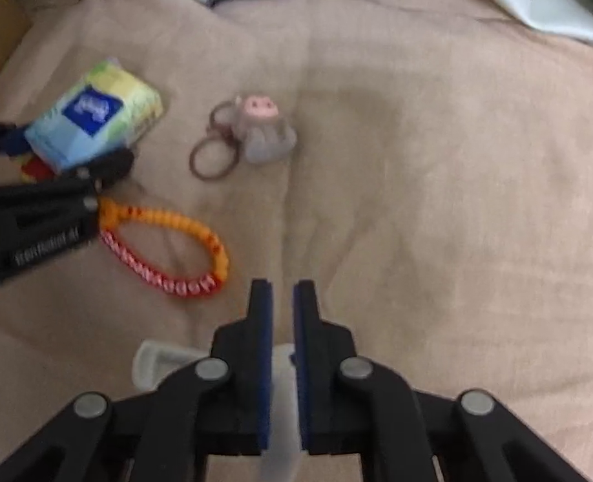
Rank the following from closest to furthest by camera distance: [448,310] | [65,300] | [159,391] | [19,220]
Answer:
[159,391] → [19,220] → [448,310] → [65,300]

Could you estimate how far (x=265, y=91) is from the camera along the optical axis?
226 mm

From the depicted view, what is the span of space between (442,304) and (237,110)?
142 mm

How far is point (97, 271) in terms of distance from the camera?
7.96 inches

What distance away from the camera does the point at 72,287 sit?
0.661 feet

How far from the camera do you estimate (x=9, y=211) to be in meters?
0.131

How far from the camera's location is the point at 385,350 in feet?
0.557

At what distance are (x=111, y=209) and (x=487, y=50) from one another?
9.87 inches

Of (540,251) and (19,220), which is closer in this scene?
(19,220)

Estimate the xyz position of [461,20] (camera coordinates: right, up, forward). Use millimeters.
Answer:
(114, 143, 220)

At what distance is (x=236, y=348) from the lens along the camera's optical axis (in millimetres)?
91

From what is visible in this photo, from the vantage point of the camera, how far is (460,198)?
187 millimetres

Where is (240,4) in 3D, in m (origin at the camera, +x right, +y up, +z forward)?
(-0.041, 0.176, 0.257)

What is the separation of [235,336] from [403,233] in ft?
0.379

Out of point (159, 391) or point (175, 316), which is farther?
point (175, 316)

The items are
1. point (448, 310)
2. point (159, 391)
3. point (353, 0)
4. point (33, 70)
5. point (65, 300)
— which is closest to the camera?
point (159, 391)

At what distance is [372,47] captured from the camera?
0.224 metres

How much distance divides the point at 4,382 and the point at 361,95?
28.0 centimetres

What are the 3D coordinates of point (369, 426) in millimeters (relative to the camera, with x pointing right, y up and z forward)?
(14, -37, 72)

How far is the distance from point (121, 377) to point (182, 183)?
0.111 m

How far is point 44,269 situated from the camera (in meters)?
0.208

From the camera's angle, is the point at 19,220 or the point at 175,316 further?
the point at 175,316

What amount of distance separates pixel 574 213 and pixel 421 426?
17.1cm
